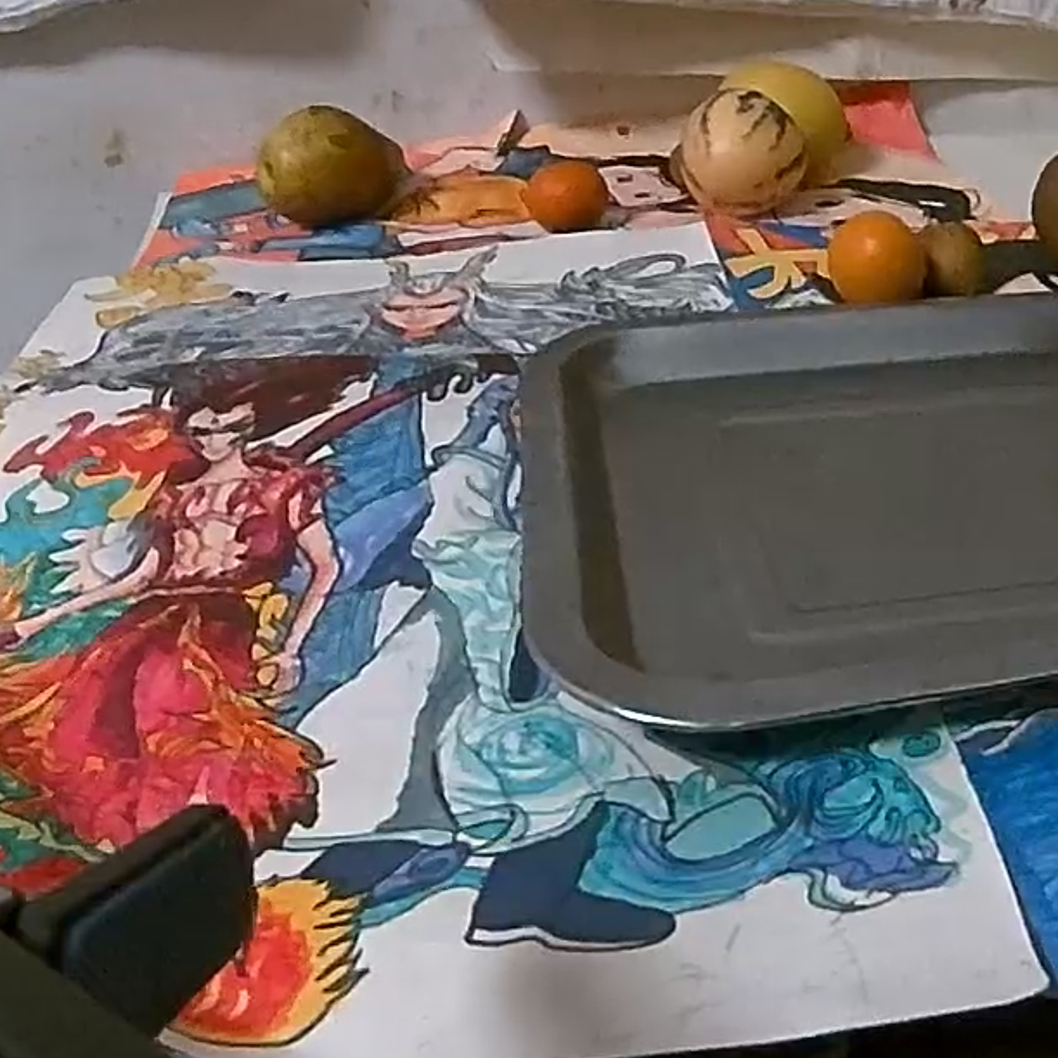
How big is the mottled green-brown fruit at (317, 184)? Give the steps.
Physical span ≈ 5.2 cm
Edges: (294, 220), (360, 120)
Apparent span = √((360 − 294)² + (220 − 120)²) = 120 px
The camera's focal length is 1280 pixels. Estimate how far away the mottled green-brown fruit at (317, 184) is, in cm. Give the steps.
Depth = focal length × physical span ÷ apparent span = 1280 × 5.2 ÷ 120 = 55.5 cm
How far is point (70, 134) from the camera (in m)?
0.597
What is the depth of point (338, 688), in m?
0.270
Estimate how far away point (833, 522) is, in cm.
31.7
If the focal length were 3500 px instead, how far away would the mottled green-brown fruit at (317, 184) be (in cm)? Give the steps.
Depth = focal length × physical span ÷ apparent span = 3500 × 5.2 ÷ 120 = 151.7 cm
